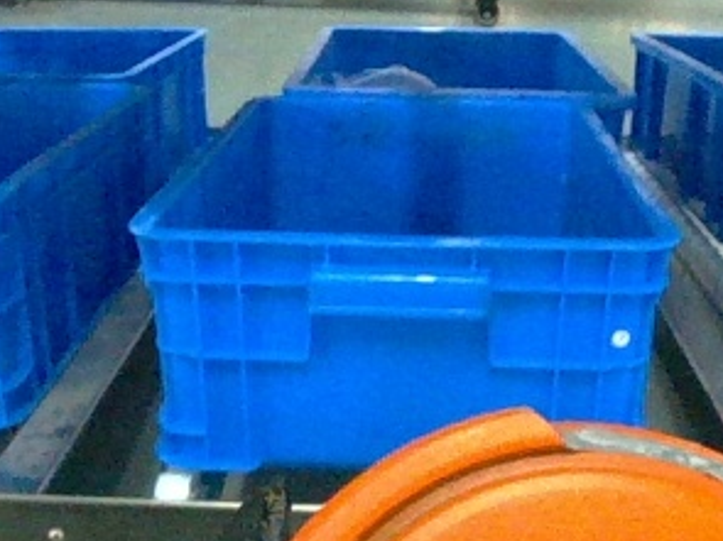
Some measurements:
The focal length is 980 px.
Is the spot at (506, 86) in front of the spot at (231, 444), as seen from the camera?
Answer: no
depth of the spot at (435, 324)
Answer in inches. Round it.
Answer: ~23 inches
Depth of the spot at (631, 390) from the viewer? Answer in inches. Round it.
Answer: ~24 inches
